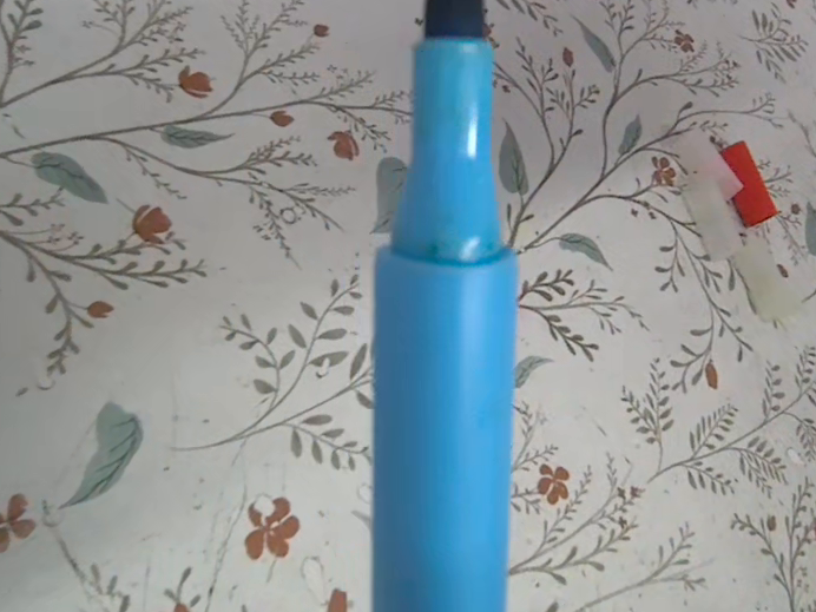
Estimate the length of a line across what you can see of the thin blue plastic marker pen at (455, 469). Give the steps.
Real size ≈ 1.4 cm
Edges: (374, 468), (509, 471)
Apparent size = √((509 - 374)² + (471 - 468)²) = 135 px
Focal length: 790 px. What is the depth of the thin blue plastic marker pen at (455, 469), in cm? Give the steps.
Depth = focal length × real size / apparent size = 790 × 1.4 / 135 = 8.2 cm
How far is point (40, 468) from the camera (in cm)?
20.8
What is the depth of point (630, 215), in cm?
35.9
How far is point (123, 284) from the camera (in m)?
0.236
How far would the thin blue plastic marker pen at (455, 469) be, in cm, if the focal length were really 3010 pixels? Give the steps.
Depth = focal length × real size / apparent size = 3010 × 1.4 / 135 = 31.2 cm
